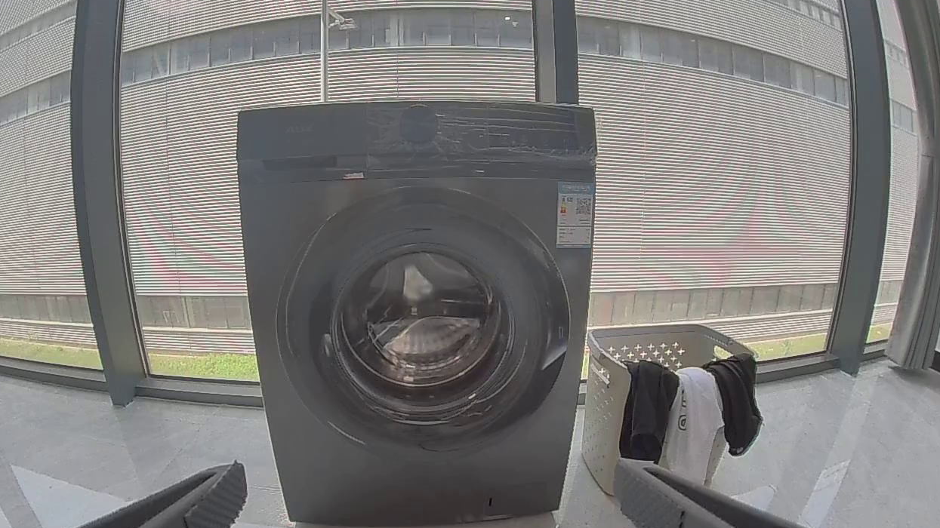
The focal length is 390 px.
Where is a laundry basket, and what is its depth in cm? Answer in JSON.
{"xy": [682, 346], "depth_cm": 95.6}
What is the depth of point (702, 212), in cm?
114.6
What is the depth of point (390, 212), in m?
0.619
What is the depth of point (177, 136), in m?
1.149
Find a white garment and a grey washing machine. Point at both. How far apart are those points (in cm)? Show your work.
White garment: at (697, 423), depth ≈ 67.4 cm
Grey washing machine: at (420, 242), depth ≈ 63.3 cm
Difference in the image plane ≈ 67.4 cm
Depth difference = 67.4 - 63.3 = 4.1 cm
Straight-line distance = sqrt(difference in the image plane^2 + depth difference^2) = sqrt(67.4^2 + 4.1^2) = 67.5 cm
